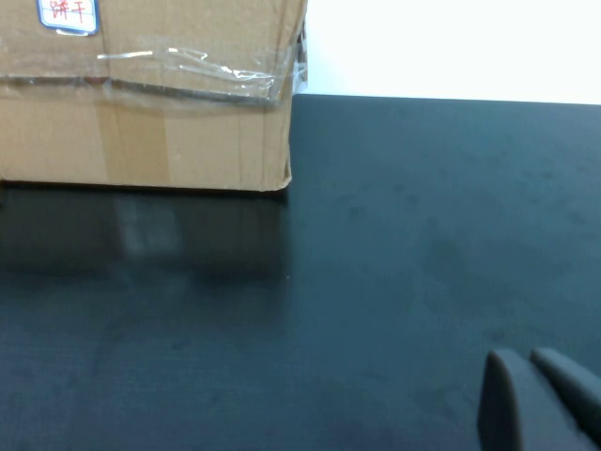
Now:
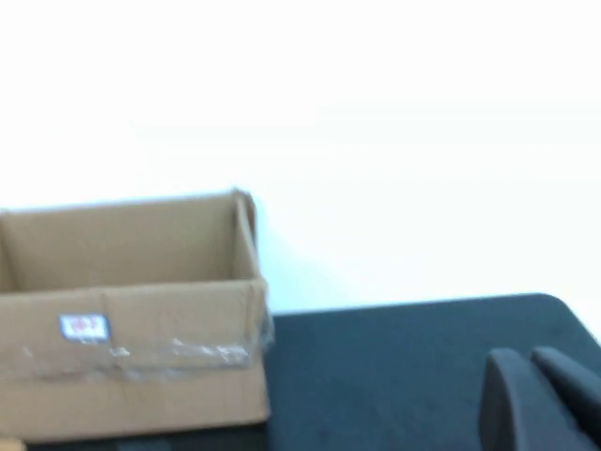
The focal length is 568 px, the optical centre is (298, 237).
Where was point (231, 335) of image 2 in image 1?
[257, 53]
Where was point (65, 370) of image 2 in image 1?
[43, 76]
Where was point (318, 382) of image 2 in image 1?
[353, 165]
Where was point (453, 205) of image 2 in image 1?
out of view
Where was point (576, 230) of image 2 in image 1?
out of view
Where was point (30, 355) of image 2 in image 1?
[0, 46]
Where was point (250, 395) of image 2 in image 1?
[271, 149]
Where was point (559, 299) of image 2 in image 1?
out of view
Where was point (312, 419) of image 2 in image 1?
[341, 197]
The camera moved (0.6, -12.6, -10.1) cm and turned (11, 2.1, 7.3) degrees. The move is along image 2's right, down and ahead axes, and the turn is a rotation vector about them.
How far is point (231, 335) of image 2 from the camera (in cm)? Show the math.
Same point in image 1: (257, 53)
Lens distortion: small
Corrected for the turn = (257, 53) rotated by (-11, -2.1, -7.3) degrees = (223, 175)
Shift in y = 175 - 335 = -160 px
Pixels from centre = 175 - 237 = -62 px
Depth = (focal length × move down - pixels from centre × move ahead) / shift = (568 × (-12.6) - (-62) × (-10.1)) / (-160) = (-7156.8 - 626.2) / (-160) = -7783 / (-160) = 48.6 cm
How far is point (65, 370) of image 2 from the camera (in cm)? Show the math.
Same point in image 1: (43, 76)
Lens distortion: small
Corrected for the turn = (43, 76) rotated by (-11, -2.1, -7.3) degrees = (14, 221)
Shift in y = 221 - 370 = -149 px
Pixels from centre = 221 - 237 = -16 px
Depth = (focal length × move down - pixels from centre × move ahead) / shift = (568 × (-12.6) - (-16) × (-10.1)) / (-149) = (-7156.8 - 161.6) / (-149) = -7318.4 / (-149) = 49.1 cm
